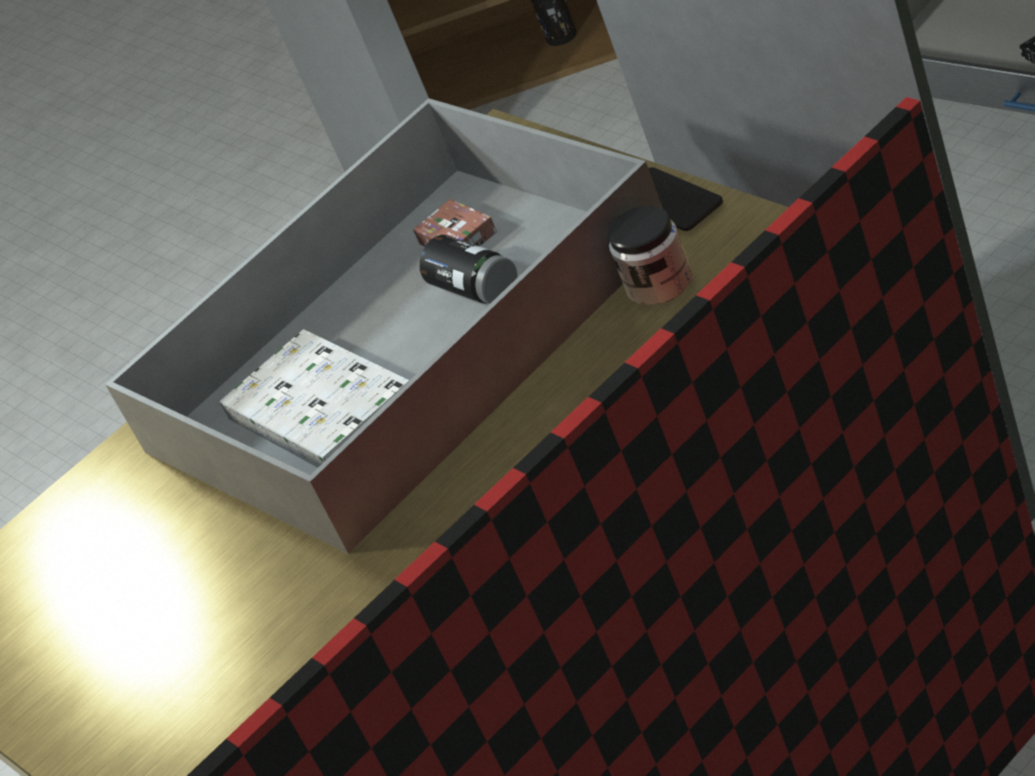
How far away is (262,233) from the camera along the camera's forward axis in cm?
474.8

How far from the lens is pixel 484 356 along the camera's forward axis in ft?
9.197

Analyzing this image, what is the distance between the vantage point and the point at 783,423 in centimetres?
264.2

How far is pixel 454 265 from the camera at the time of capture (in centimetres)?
297.4

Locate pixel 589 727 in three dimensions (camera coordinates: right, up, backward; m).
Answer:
(0.078, -0.368, -2.574)

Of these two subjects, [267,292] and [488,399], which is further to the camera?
[267,292]

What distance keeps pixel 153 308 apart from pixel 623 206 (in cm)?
196.8

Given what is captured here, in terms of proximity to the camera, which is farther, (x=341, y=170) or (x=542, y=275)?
(x=341, y=170)

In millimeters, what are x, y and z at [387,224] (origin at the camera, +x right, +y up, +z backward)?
(-174, 219, -3177)

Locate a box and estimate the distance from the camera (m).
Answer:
[456,224], 3.097 m

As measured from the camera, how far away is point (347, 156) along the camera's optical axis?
4.748 metres

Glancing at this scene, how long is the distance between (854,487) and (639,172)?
472 millimetres

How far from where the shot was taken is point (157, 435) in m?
2.924

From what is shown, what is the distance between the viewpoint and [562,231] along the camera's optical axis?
3058 mm

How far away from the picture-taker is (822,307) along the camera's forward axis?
2.626 m

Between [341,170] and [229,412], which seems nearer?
[229,412]

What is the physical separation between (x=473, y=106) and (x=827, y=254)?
2.311 metres

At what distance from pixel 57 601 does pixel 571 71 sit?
2260mm
